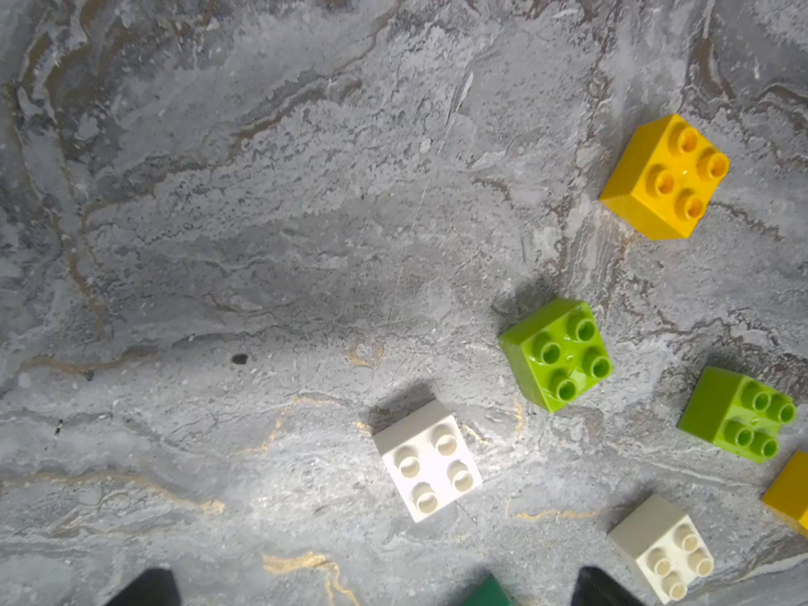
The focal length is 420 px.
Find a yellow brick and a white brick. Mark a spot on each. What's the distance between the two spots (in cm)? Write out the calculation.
Yellow brick: at (671, 169), depth ≈ 16.0 cm
White brick: at (420, 444), depth ≈ 16.4 cm
Offset across the image ≈ 13.6 cm
Depth offset = 16.4 − 16.0 = 0.4 cm
Straight-line distance = √(offset across the image² + depth offset²) = √(13.6² + 0.4²) = 13.6 cm
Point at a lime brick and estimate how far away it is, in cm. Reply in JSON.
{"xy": [554, 348], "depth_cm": 16.3}
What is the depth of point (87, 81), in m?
0.14
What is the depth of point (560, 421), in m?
0.20
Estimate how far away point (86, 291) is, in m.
0.15
